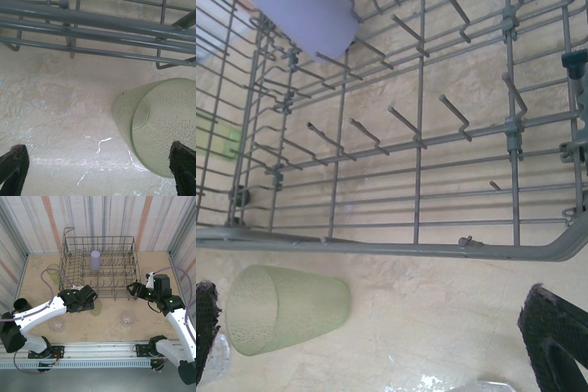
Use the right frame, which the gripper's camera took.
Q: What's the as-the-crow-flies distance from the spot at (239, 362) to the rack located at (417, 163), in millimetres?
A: 382 mm
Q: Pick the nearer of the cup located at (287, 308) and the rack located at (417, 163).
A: the cup
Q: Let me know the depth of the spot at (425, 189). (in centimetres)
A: 34.8 cm
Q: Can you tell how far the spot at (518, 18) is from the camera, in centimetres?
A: 33.3 cm
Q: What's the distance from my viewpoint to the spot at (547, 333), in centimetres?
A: 8.5 cm
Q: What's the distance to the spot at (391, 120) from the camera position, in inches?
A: 15.5 in
